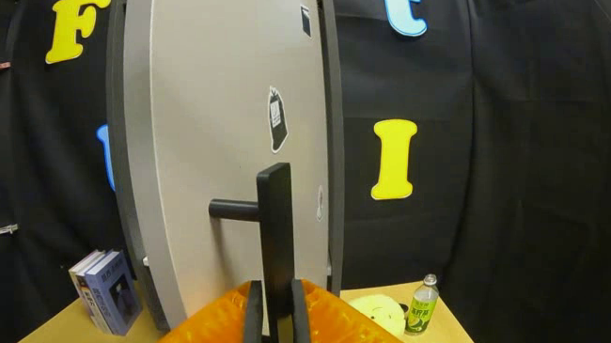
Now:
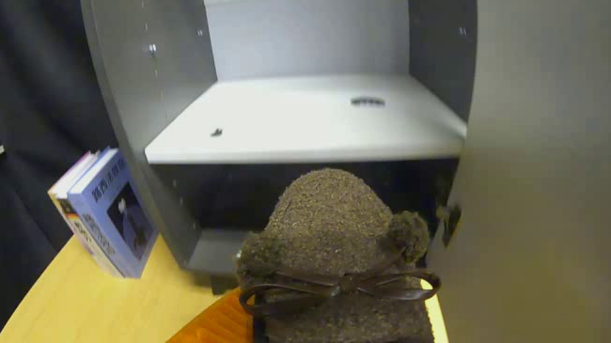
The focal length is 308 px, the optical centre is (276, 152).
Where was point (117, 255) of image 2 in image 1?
[111, 317]
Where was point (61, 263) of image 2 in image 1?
[59, 320]
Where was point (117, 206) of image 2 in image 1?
[116, 288]
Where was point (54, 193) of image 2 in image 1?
[73, 270]
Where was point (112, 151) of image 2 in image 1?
[115, 253]
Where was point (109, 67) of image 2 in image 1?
[131, 214]
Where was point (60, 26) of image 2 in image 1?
[79, 143]
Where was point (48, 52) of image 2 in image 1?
[67, 161]
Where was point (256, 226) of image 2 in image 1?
hidden
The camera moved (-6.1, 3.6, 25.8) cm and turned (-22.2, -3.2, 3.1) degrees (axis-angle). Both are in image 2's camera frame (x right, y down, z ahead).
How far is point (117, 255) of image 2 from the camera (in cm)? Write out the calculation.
Match in image 1: (111, 317)
Lens distortion: too large to triangulate
Depth by eye ≈ 48.3 cm
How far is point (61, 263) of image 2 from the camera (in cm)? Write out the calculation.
Match in image 1: (59, 320)
Lens distortion: too large to triangulate
Depth by eye ≈ 54.3 cm
